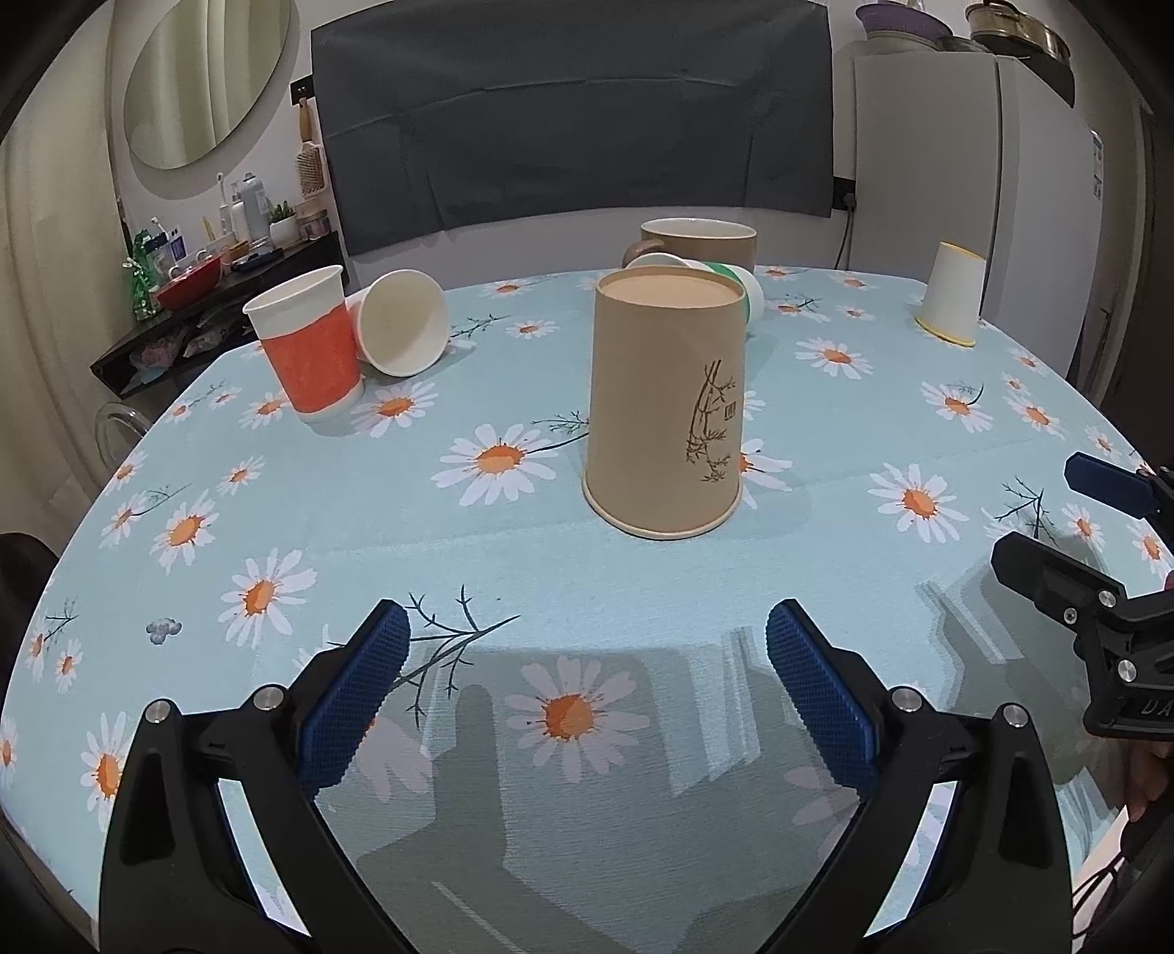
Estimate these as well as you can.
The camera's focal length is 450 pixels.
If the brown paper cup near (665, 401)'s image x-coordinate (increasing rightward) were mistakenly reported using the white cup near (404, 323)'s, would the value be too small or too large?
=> too small
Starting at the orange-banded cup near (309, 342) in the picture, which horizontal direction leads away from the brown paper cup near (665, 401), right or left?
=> left
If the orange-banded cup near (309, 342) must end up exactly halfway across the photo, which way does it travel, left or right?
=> right
